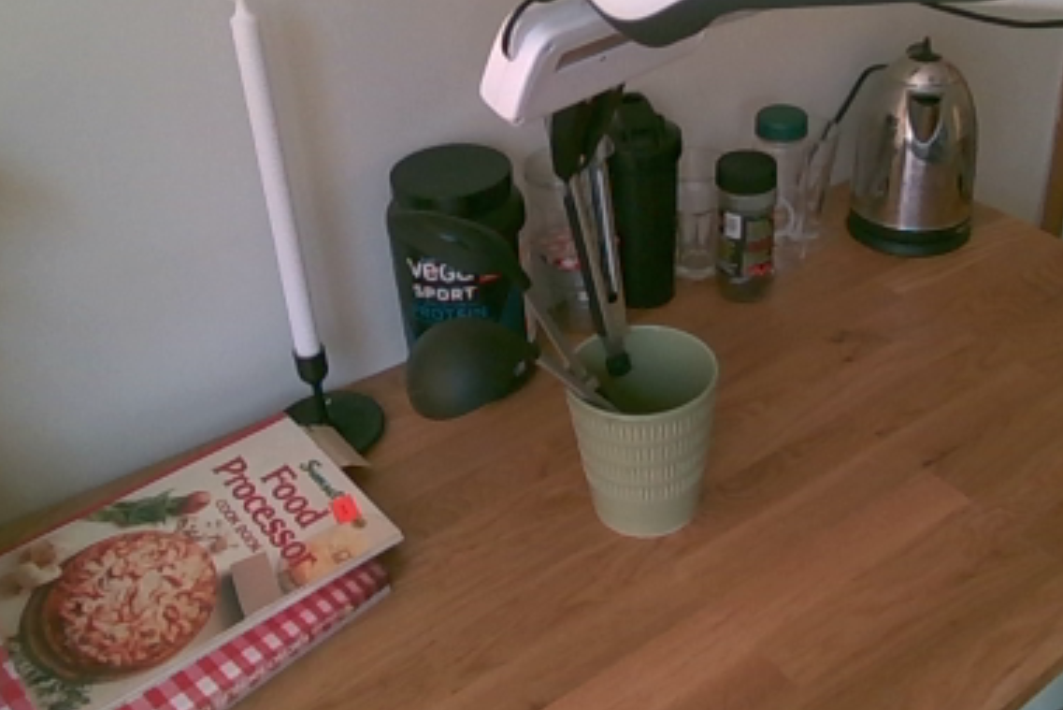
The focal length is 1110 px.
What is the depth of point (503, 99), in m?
0.723
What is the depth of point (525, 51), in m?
0.698
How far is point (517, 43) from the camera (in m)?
0.697
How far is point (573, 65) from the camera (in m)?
0.736
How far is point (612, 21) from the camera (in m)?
0.590
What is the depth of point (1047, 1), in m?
0.484
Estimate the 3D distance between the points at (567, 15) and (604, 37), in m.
0.047
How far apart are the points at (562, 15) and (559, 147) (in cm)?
15.6
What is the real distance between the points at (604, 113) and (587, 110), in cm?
2.5
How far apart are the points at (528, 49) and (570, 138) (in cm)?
13.6
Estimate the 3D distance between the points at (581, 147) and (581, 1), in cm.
14.4
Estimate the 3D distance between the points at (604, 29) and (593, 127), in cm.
11.0
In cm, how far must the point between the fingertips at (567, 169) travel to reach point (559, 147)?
3.0
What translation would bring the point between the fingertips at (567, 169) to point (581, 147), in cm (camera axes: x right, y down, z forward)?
1.3, -1.5, -3.1
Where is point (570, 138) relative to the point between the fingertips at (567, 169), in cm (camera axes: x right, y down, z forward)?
0.5, -2.0, -4.2
